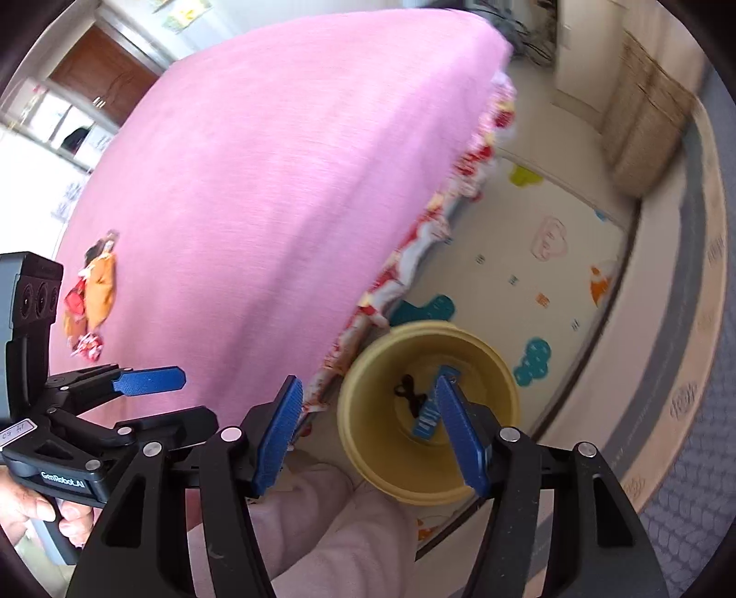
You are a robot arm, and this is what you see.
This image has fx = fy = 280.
> Point (536,427) — depth? In metres, please.
0.55 meters
> Point (295,317) — depth? In metres, please.
0.33 meters
> How far is point (295,317) to point (382,363)? In metres, please.
0.24 meters
